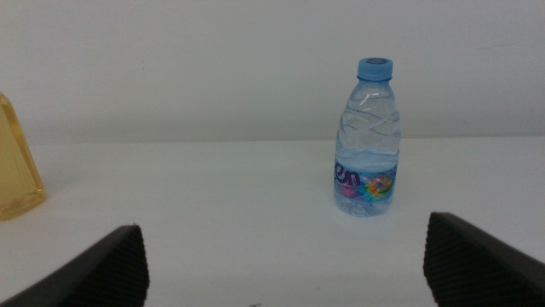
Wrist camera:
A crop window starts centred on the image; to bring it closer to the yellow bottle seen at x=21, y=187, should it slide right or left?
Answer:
left
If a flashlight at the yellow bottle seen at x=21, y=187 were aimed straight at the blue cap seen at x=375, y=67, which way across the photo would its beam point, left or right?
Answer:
right
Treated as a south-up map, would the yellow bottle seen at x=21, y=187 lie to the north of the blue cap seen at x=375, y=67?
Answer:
yes
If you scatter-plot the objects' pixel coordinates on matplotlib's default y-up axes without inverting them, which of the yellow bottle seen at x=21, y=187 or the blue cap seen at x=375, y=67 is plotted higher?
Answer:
the yellow bottle
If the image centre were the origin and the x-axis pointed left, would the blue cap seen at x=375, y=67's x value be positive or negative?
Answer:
negative
